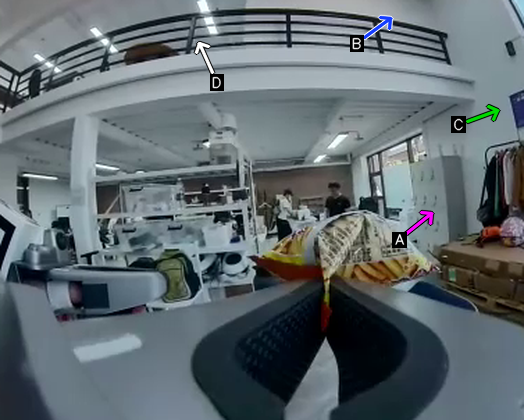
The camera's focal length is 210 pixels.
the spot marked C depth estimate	1.38 m
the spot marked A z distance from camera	2.72 m
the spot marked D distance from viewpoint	2.26 m
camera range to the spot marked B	2.00 m
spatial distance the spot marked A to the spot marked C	1.92 m
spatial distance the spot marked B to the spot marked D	2.90 m
